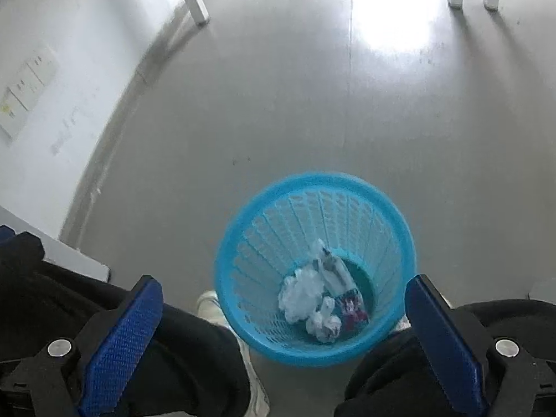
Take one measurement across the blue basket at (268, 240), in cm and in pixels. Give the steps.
Real size ≈ 25.9 cm
Opposite edges: (245, 340), (388, 198)
Size in pixels = √((388 - 245)² + (340 - 198)²) = 202 px
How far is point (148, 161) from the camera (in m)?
0.912
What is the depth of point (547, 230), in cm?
57.4
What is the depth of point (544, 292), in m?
0.460
